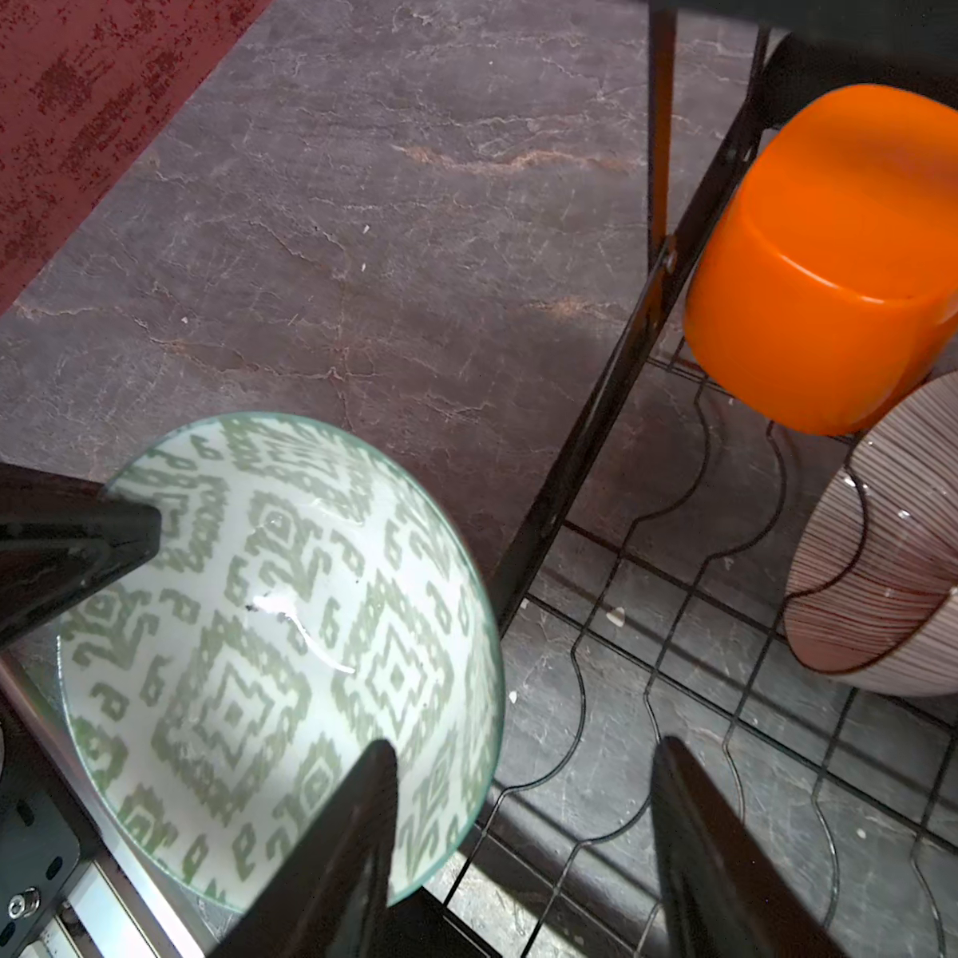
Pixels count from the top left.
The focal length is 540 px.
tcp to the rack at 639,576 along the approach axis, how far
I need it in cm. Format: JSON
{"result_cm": 15.5}
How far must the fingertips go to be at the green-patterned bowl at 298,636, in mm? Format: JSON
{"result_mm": 107}
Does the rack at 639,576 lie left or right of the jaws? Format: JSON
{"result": "right"}
